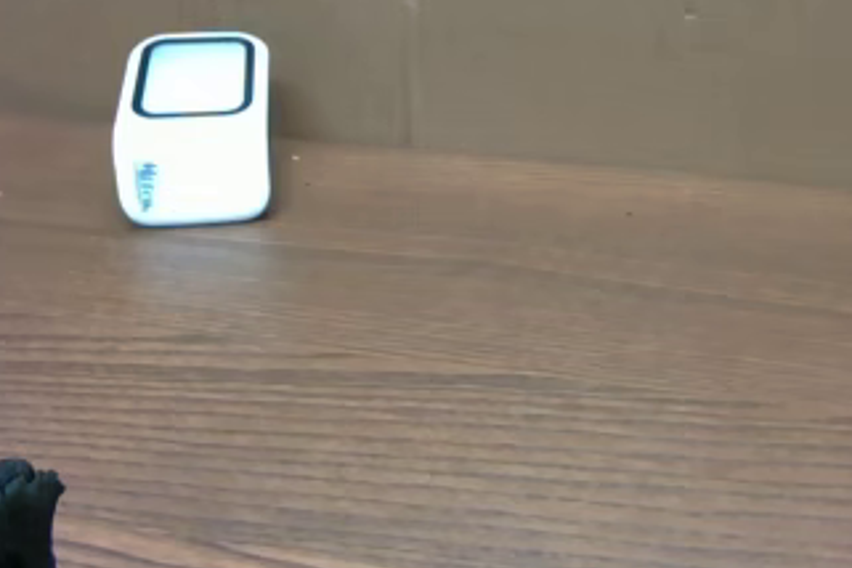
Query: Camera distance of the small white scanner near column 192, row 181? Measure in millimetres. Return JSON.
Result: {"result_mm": 516}
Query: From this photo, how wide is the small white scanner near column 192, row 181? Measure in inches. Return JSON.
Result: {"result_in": 3.5}
